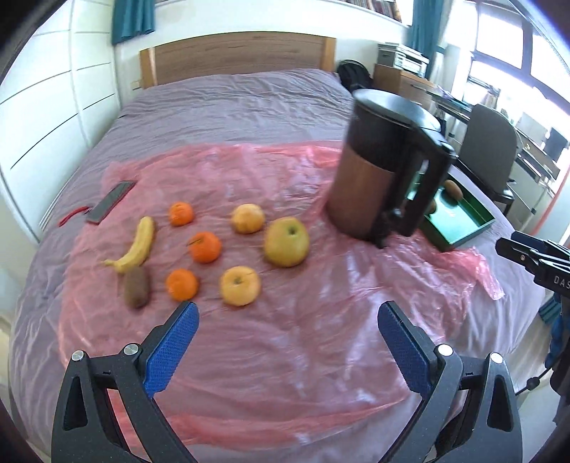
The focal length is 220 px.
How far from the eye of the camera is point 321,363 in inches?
8.82

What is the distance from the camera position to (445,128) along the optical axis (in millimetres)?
1385

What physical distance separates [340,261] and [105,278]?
1.269ft

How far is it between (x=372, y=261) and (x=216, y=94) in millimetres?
1254

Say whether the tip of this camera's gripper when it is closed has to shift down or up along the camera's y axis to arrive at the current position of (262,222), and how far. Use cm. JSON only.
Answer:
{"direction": "up", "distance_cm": 6.5}

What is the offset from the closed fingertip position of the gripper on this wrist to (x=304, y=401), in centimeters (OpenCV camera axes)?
(2.0, 14.0, 5.8)

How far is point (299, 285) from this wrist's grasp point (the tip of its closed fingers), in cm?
16.6

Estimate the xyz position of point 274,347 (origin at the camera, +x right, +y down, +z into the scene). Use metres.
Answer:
(-0.014, 0.128, 0.239)

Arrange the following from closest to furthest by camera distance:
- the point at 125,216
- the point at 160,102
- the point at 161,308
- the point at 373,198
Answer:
the point at 161,308 → the point at 373,198 → the point at 125,216 → the point at 160,102

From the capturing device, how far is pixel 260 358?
230 millimetres

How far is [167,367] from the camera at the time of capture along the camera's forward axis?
0.227 ft

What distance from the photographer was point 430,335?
23.8cm

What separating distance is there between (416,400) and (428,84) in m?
2.23

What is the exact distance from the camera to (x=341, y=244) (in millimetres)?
356

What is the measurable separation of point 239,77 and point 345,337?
4.947 ft

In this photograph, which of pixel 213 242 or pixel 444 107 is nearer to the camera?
pixel 213 242

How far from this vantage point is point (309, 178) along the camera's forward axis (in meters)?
0.45

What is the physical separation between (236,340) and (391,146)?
1.009 ft

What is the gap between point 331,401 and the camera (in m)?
0.19

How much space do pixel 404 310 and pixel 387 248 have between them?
0.12 m

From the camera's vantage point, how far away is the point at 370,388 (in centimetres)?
19.6

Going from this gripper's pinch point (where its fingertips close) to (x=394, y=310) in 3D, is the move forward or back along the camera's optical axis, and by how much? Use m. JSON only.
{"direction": "back", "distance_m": 0.038}

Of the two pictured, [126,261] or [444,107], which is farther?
[444,107]

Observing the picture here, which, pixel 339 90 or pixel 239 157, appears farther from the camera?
pixel 339 90

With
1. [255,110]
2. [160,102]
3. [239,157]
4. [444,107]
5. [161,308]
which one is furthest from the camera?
[444,107]

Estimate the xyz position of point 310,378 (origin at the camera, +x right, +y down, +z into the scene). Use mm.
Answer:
(27, 156, 212)

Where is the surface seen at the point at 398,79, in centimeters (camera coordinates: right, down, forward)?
(93.1, -133.7, 127.0)
